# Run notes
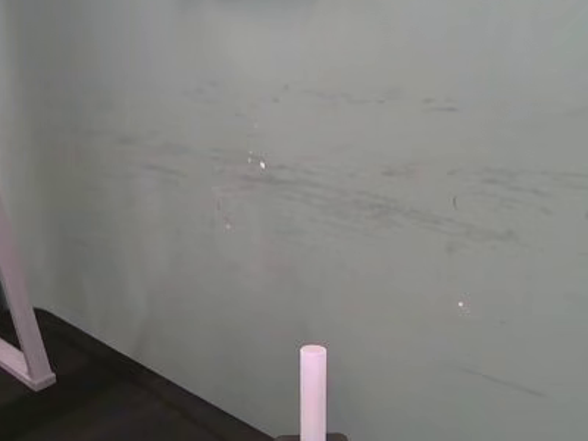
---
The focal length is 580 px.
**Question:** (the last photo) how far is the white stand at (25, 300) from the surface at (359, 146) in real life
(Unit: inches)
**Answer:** 17.2 inches

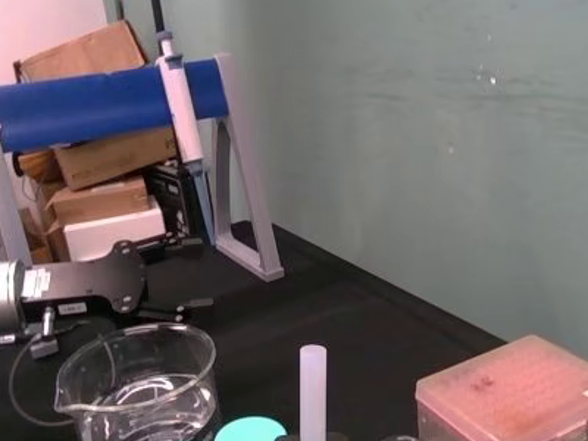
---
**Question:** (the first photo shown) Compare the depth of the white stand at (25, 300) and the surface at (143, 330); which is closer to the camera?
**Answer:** the white stand at (25, 300)

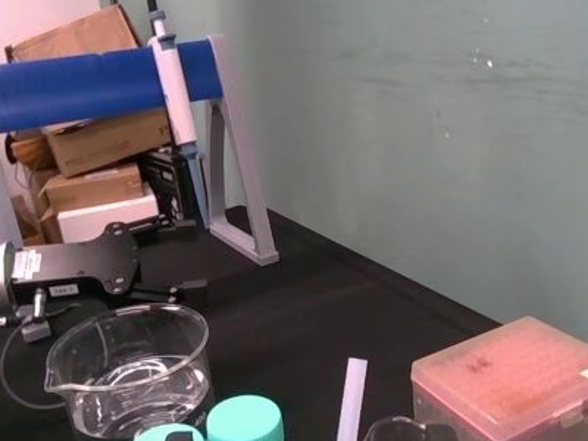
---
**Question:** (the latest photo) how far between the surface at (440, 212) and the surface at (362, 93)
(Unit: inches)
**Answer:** 10.6 inches

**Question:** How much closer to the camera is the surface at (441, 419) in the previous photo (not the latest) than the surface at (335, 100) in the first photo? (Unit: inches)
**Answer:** 14.3 inches

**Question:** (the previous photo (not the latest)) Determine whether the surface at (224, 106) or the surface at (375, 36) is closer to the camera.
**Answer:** the surface at (224, 106)

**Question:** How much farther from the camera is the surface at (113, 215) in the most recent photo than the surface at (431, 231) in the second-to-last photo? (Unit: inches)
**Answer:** 28.7 inches

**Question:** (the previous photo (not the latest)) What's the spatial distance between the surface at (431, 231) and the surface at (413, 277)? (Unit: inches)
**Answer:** 4.4 inches

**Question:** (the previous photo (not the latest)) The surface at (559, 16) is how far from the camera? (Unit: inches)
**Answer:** 28.3 inches

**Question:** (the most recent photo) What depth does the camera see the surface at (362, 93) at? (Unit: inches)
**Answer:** 42.4 inches

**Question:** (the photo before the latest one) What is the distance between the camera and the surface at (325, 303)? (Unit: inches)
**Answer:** 25.4 inches

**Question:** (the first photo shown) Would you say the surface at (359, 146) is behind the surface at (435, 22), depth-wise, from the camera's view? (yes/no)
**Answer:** yes

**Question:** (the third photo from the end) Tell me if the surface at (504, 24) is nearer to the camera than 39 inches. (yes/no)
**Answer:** yes

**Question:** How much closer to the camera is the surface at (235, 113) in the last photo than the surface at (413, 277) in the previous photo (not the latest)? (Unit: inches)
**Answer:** 15.8 inches

